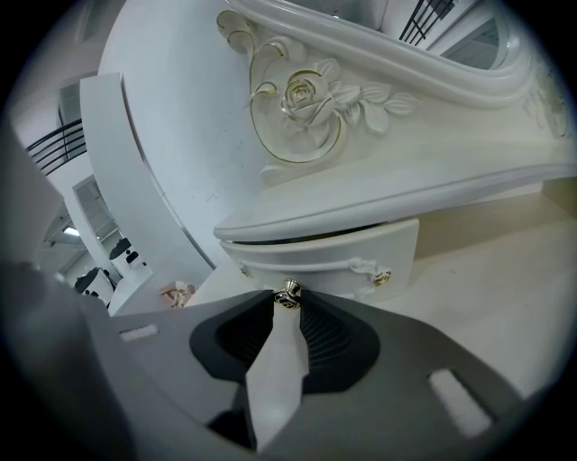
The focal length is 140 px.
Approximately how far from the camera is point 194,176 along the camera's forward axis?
38.3cm

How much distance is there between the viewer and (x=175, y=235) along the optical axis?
0.577 meters

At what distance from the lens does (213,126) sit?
256mm

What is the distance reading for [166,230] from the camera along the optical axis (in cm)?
54.2

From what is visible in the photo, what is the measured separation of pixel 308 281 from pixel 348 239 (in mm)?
49

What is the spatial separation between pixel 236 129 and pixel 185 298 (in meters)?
0.646

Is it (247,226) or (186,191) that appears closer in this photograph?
(247,226)

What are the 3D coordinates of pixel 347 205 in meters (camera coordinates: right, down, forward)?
(0.031, -0.012, 0.070)

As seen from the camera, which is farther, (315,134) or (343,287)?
(315,134)

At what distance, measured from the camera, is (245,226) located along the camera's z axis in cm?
10.7

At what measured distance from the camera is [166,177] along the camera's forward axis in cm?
45.8

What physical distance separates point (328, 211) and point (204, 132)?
1.283ft

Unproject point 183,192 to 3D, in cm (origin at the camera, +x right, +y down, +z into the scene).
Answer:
(-42.4, -14.3, 45.8)

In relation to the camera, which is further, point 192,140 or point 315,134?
point 192,140

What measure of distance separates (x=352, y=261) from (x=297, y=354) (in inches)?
3.49

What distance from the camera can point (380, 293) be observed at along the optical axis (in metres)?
0.104

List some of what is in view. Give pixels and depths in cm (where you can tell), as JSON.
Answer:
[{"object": "small white drawer", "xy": [343, 257], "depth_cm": 9.4}, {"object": "gold knob", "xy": [287, 295]}]

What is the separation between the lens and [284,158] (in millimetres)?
189
